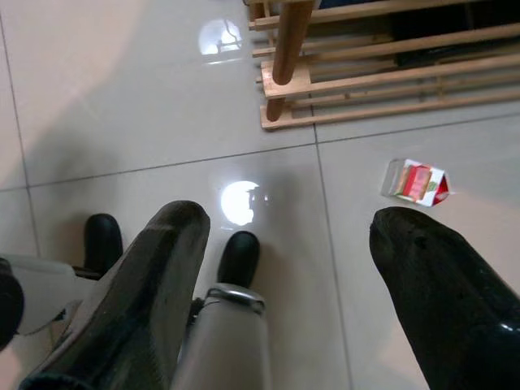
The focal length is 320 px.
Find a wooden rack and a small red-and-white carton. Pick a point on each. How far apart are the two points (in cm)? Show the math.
Wooden rack: at (336, 84), depth ≈ 37.6 cm
Small red-and-white carton: at (416, 182), depth ≈ 56.9 cm
Offset across the image ≈ 21.6 cm
Depth offset = 56.9 - 37.6 = 19.3 cm
Straight-line distance = √(offset across the image² + depth offset²) = √(21.6² + 19.3²) = 29.0 cm
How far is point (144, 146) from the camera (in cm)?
64.4
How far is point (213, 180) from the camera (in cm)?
64.4
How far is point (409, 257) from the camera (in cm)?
8.0
